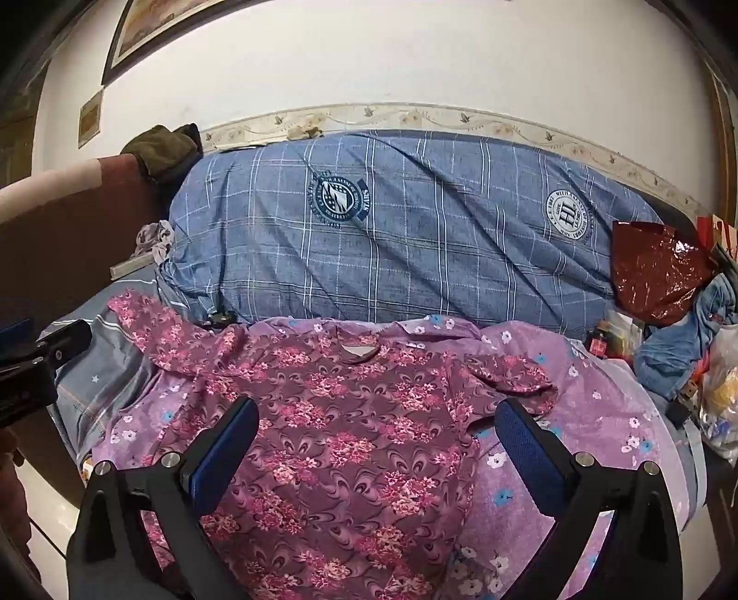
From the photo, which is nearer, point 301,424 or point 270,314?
point 301,424

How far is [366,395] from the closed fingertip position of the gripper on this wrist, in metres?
0.292

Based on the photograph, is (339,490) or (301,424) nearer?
(339,490)

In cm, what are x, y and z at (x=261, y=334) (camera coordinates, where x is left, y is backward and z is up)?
(23.6, -57.0, -4.0)

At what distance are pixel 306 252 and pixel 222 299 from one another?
0.242m

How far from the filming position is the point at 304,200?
0.583m

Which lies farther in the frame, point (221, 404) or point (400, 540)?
point (221, 404)

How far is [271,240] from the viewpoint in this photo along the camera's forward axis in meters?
0.599

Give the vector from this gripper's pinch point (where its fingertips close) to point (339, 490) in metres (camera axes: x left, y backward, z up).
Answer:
(0.039, -0.146, -0.160)

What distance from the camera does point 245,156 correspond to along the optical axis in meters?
0.597

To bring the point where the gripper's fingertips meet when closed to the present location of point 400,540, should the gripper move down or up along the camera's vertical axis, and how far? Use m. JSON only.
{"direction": "down", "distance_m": 0.191}

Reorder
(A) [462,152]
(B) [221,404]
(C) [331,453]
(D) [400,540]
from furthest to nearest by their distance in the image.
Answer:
(A) [462,152], (B) [221,404], (C) [331,453], (D) [400,540]

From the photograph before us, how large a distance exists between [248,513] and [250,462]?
70 millimetres

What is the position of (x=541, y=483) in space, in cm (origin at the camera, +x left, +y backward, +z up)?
(-5.2, -6.6, -5.2)

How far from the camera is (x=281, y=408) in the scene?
1.243ft

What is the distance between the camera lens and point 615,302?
52.8cm

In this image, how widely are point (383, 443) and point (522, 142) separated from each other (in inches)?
35.58

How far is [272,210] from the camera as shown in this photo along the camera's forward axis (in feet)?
1.939

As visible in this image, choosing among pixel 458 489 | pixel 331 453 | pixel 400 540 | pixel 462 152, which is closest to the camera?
pixel 400 540

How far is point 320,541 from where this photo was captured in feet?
0.723

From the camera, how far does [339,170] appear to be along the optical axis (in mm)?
569

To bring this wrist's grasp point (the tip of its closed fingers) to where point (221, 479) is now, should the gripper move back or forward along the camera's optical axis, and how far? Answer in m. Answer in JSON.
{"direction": "back", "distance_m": 0.059}

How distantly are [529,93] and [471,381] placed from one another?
0.913 m

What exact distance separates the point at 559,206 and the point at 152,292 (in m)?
0.995

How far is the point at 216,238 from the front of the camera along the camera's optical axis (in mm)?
601

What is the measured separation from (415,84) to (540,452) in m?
0.945

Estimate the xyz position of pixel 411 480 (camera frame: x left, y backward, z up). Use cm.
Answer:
(-4.4, -28.6, -18.9)
